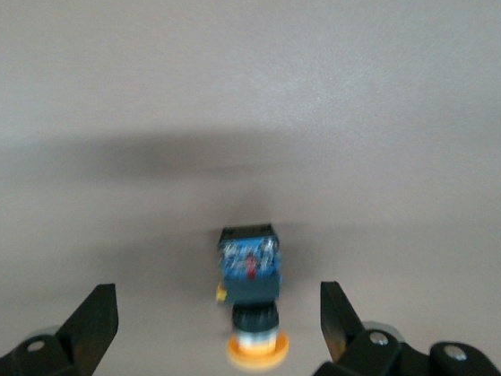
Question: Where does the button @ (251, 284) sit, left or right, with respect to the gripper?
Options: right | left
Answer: right

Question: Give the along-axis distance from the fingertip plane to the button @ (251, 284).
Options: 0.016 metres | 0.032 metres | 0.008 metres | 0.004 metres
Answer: 0.032 metres

